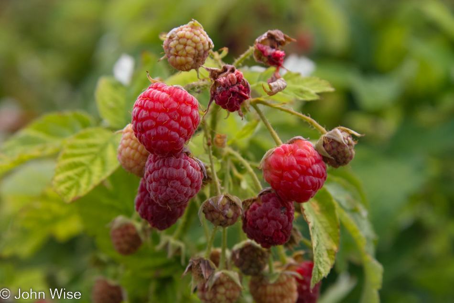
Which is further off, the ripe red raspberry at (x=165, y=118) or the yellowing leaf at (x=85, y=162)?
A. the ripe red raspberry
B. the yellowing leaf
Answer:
B
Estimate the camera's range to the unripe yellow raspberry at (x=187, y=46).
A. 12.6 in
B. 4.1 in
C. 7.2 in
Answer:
C
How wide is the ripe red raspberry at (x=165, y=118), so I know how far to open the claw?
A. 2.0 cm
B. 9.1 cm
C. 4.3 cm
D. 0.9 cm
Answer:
A
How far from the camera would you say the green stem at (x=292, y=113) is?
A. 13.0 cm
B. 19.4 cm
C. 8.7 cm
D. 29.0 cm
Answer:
B
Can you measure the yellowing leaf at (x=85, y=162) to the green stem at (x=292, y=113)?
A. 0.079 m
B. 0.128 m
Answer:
A
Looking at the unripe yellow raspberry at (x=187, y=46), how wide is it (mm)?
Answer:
15 mm
